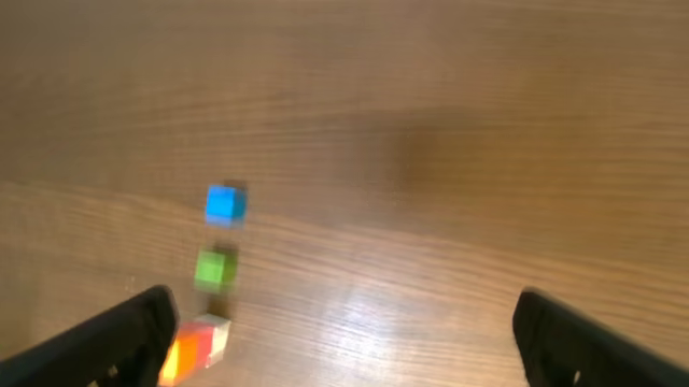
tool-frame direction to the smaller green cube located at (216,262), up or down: down
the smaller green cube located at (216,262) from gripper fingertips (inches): 10.5
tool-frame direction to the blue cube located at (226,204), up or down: down
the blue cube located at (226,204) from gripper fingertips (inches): 10.2
